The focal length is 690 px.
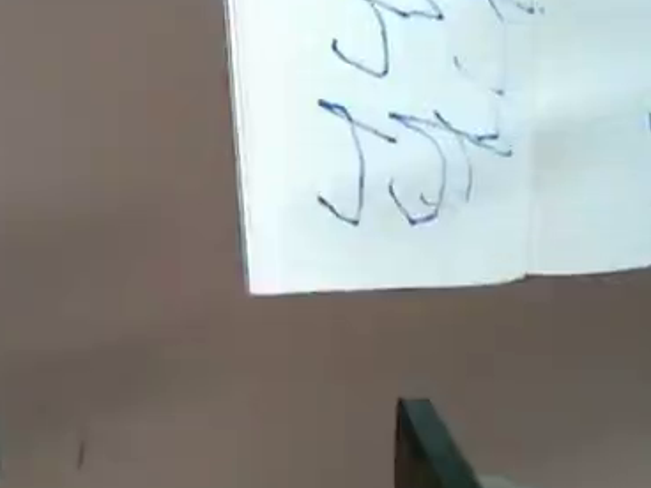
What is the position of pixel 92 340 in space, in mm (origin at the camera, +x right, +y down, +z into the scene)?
(-127, 53, 368)

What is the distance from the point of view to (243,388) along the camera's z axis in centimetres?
38.7

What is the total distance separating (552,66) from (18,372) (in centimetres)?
32.4

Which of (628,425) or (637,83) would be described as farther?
(628,425)

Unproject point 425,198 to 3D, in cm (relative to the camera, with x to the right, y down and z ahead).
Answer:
(5.0, -2.4, 36.0)

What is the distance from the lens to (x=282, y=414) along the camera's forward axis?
1.293 ft

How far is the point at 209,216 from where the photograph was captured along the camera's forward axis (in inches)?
13.99

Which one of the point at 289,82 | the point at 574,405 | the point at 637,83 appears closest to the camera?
the point at 289,82

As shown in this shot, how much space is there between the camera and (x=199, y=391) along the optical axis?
38.4cm

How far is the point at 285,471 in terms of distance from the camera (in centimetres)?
40.5

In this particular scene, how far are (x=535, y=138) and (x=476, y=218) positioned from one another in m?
0.05

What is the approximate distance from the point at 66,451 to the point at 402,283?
0.696ft

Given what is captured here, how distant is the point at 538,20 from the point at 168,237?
0.702 ft

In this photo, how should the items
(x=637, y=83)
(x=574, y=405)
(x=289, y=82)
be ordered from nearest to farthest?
(x=289, y=82)
(x=637, y=83)
(x=574, y=405)

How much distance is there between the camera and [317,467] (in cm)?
40.7

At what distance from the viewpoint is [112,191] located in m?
0.34

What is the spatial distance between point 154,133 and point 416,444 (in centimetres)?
25.2

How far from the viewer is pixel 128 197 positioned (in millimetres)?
347

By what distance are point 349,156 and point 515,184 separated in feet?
0.28

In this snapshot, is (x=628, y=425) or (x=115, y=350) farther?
(x=628, y=425)

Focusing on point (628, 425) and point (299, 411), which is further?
point (628, 425)

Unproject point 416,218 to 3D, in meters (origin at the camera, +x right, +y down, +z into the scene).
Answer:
(0.046, -0.014, 0.363)

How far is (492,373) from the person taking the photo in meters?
0.40
